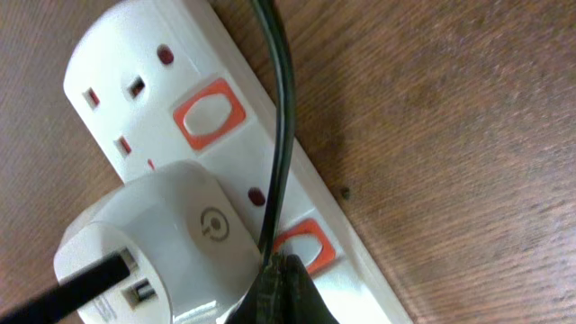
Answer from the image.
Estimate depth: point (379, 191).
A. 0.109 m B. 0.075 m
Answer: A.
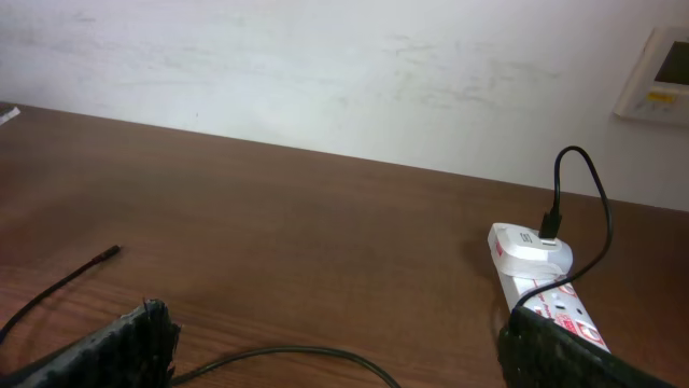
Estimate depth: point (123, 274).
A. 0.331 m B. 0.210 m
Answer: A.
